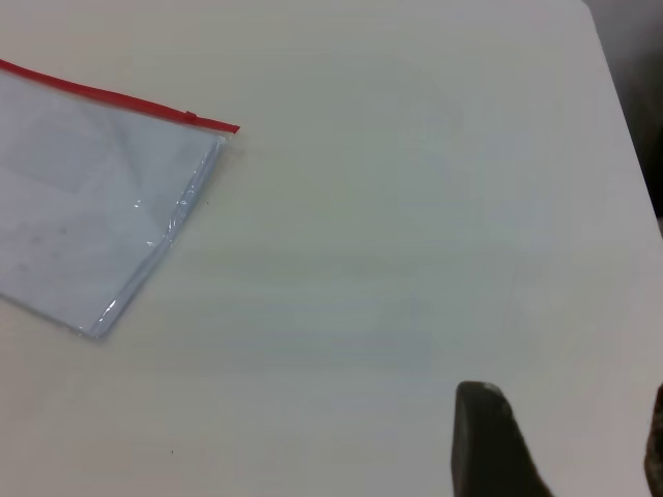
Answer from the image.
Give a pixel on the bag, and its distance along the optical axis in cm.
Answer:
(83, 207), 59 centimetres
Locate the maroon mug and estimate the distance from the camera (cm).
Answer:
Not in view.
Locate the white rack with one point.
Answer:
No white rack in view.
